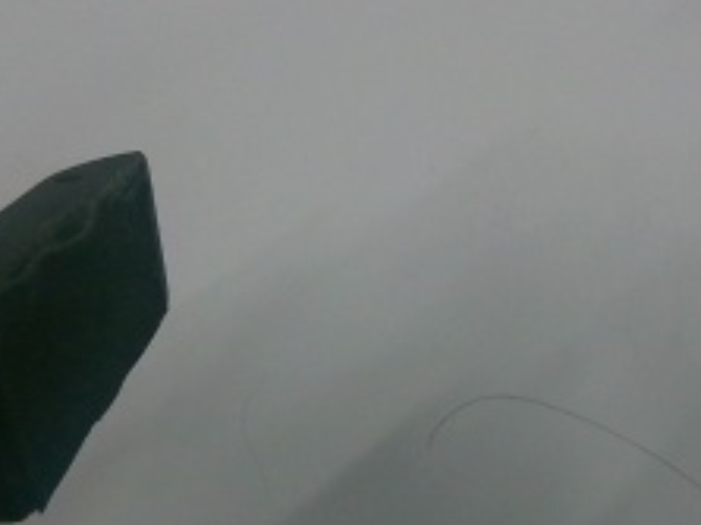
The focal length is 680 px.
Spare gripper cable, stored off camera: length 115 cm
What distance is there between the point at (344, 89) and the thin curved hair at (605, 429) in cm? Number only.
11.0
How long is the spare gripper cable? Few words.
115 cm long
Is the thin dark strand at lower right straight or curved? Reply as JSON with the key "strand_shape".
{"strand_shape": "curved"}
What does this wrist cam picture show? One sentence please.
A dark, angular object juts in from the left over a plain grey surface with soft shadows and a couple of thin, hair-like strands.
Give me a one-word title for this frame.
Strands
